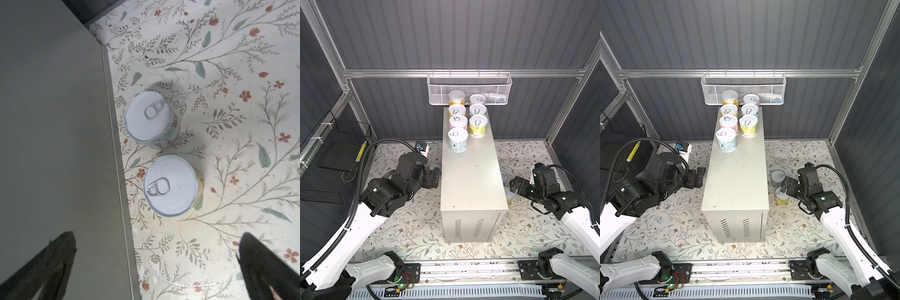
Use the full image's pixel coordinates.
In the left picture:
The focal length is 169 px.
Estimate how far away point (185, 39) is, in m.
0.324
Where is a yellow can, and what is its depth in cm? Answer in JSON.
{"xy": [171, 185], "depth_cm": 22.1}
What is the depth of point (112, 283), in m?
0.230
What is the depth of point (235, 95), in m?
0.271
